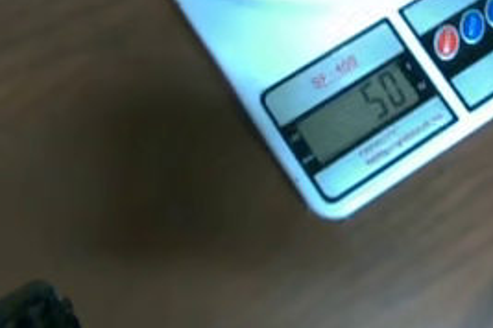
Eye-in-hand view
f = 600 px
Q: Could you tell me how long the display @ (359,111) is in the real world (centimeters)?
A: close to 5.1 cm
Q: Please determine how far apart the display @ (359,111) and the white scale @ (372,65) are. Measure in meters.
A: Looks like 0.021 m.
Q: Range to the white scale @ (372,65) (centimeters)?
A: Maybe 26.3 cm.
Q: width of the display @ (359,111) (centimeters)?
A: I'd estimate 2.0 cm.
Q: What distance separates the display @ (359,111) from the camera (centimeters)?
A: 25.8 cm or so.
